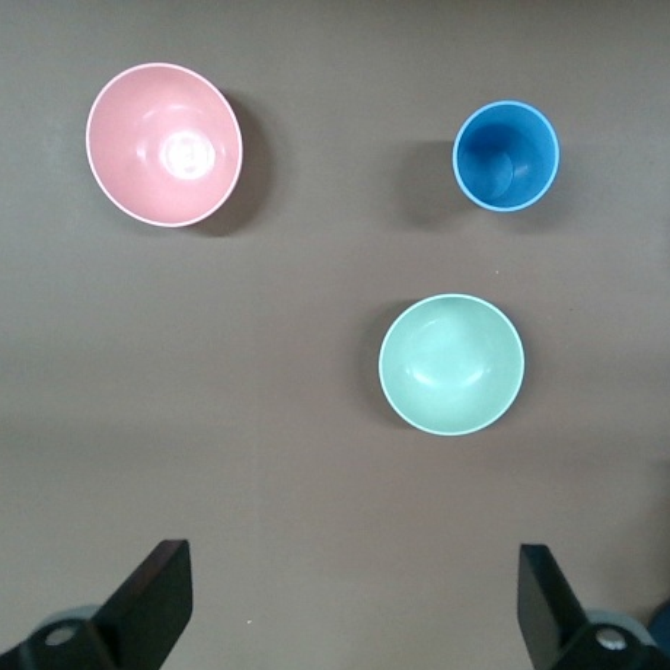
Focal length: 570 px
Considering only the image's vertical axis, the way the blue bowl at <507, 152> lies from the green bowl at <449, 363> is up.
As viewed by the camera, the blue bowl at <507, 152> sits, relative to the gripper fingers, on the right.
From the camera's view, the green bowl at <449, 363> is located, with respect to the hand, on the right.
